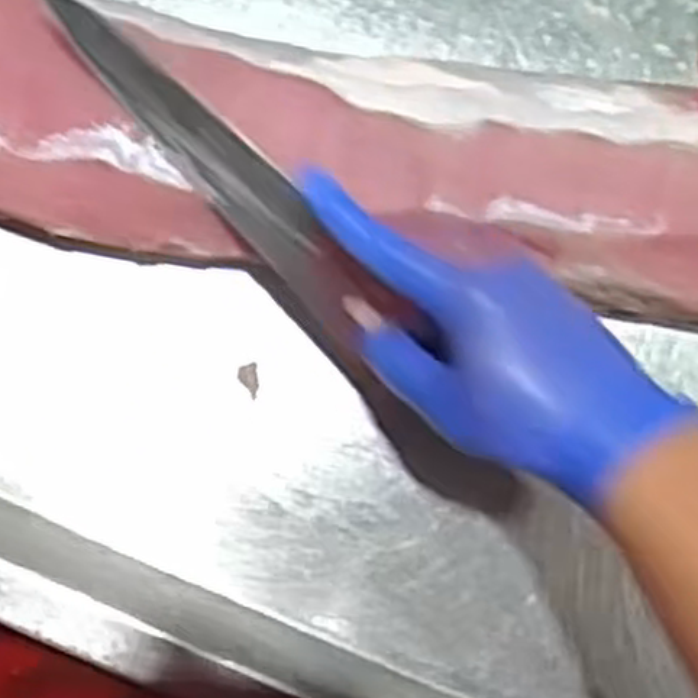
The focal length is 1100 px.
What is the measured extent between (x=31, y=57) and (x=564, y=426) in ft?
0.96

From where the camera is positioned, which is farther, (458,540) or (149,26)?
(458,540)

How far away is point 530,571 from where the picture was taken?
54.3 centimetres

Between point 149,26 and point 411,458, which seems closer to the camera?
point 149,26

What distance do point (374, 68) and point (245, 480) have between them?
0.20 metres

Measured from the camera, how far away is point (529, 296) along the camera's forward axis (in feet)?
1.50

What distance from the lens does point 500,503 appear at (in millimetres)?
545

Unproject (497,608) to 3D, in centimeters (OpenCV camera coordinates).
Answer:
(6.9, 12.4, 54.0)

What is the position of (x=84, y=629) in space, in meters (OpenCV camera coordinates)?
(-0.122, 0.130, 0.499)

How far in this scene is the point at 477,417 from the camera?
1.446 ft

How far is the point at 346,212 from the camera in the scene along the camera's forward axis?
0.47 m

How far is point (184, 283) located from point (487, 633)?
22.3cm

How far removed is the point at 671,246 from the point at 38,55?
305 mm

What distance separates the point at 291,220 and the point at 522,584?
208 mm

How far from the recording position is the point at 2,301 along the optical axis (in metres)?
0.53

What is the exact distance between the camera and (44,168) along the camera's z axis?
48.9 centimetres

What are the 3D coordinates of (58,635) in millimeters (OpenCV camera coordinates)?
(-134, 133, 498)

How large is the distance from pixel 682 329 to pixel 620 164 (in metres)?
0.10

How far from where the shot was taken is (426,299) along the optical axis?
0.46m

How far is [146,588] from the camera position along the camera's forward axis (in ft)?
1.69
